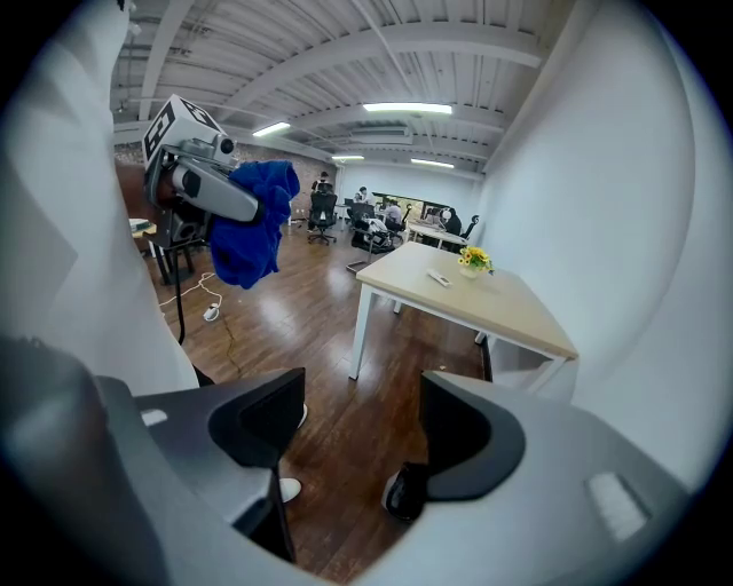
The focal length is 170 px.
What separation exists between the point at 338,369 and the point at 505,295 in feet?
3.454

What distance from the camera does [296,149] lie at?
161.75 inches

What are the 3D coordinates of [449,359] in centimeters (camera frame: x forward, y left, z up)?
(122.5, -64.5, -54.8)

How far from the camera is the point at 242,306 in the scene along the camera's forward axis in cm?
140.6

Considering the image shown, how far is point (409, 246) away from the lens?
125.3 centimetres

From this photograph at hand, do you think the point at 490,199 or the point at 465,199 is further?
the point at 465,199

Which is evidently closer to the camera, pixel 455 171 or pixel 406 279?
pixel 406 279

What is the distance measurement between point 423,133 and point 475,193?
2.310 m

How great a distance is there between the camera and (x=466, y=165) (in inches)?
155.31

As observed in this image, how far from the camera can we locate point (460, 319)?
1.907ft

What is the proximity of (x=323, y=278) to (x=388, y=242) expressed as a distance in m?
1.005

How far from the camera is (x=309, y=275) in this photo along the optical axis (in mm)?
2131

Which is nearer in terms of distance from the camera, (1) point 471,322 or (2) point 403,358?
(1) point 471,322

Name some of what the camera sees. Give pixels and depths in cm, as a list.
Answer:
- cloth (251, 236): 11.8 cm
- remote (438, 278): 73.6 cm

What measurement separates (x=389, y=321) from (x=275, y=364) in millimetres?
1006

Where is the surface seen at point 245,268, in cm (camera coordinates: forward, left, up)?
(12.9, 10.2, 1.8)

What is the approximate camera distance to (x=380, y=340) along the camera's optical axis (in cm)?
133.2

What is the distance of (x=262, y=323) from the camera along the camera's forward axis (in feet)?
4.197
